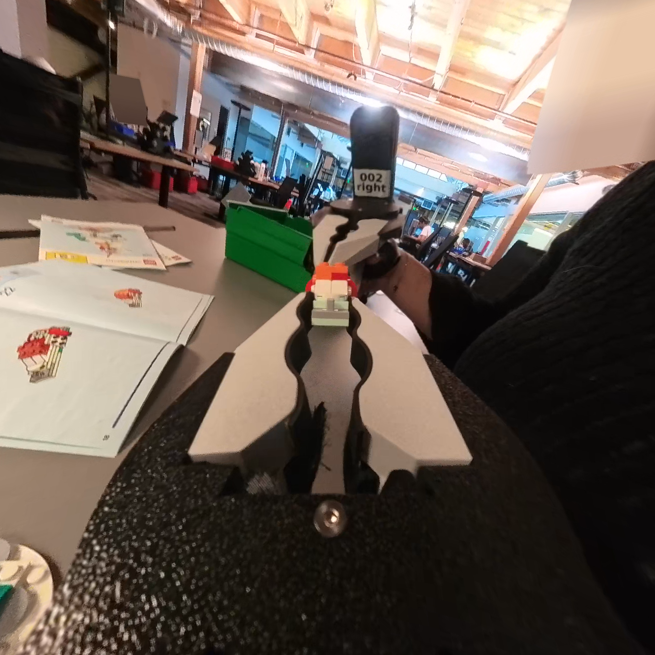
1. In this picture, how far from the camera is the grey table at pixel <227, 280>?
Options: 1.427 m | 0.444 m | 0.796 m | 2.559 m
0.444 m
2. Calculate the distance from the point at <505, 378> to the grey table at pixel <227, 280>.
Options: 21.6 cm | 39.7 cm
39.7 cm
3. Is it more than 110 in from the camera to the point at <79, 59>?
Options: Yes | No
Yes
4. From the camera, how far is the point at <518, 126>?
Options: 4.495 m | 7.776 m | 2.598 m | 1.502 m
4.495 m
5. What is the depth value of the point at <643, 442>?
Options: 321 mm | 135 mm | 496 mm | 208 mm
135 mm
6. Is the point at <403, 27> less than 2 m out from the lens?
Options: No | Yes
No
